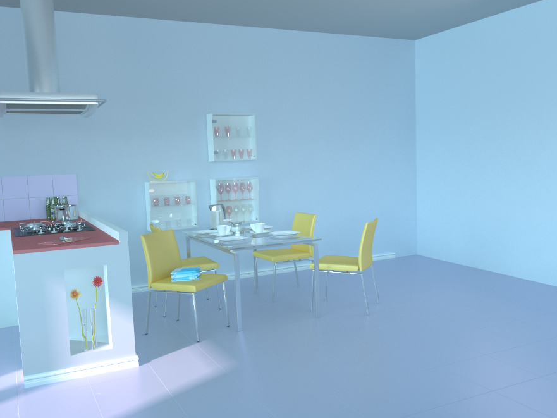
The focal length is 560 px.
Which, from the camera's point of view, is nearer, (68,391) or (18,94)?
(68,391)

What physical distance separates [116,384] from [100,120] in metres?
2.73

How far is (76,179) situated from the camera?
4.95 m

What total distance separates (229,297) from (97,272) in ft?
5.26

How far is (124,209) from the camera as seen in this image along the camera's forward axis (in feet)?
17.0

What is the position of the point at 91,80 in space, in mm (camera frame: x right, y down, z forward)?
(-1637, -1126, 4977)

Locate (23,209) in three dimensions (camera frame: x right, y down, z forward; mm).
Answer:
(-2156, 6, 4787)

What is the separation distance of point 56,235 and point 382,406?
228cm

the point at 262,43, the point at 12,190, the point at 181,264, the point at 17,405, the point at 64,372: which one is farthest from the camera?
the point at 262,43

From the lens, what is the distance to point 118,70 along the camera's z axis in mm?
5069

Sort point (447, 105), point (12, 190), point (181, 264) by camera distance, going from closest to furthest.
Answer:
1. point (181, 264)
2. point (12, 190)
3. point (447, 105)

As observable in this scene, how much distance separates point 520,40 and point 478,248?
80.3 inches

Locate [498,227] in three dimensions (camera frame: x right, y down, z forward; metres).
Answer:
(2.15, 0.18, 5.44)

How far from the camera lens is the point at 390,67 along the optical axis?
250 inches

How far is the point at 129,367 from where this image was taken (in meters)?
3.28

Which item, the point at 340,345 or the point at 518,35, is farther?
the point at 518,35

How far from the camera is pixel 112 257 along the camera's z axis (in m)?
3.21

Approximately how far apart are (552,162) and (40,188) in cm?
441

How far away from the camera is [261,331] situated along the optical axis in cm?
390

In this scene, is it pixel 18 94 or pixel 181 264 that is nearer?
pixel 18 94

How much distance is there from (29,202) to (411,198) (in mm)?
4105

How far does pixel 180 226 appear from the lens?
5.24 meters

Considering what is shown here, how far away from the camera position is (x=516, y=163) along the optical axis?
17.0ft
